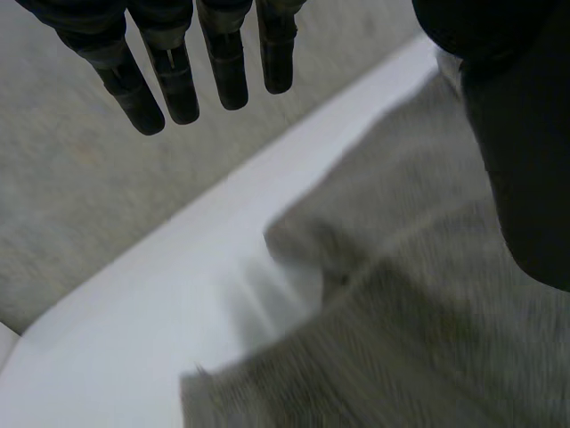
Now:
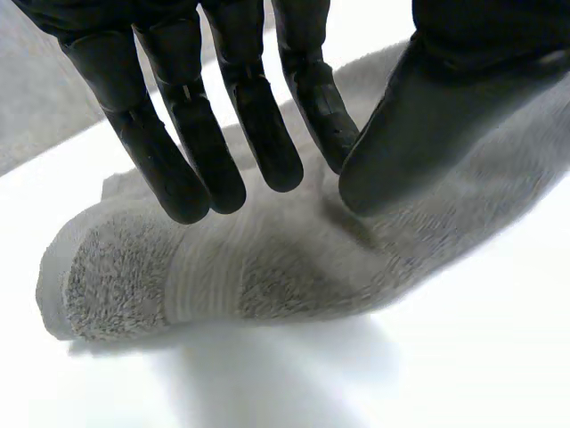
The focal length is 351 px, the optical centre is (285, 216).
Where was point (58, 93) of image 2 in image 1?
[259, 105]
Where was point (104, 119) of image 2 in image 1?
[296, 126]
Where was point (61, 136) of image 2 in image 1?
[260, 146]
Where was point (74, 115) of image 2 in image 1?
[271, 125]
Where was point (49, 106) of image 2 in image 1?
[251, 119]
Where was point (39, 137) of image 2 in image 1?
[243, 148]
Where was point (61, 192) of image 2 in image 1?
[271, 196]
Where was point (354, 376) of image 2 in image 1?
out of view
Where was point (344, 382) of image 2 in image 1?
out of view
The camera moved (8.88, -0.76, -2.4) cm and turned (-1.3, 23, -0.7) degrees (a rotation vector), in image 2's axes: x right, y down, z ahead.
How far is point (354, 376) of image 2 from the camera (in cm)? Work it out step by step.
Match in image 1: out of view, so can't triangulate
Depth ≈ 20.2 cm
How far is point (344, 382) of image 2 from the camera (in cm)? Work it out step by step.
Match in image 1: out of view, so can't triangulate
Depth ≈ 20.2 cm
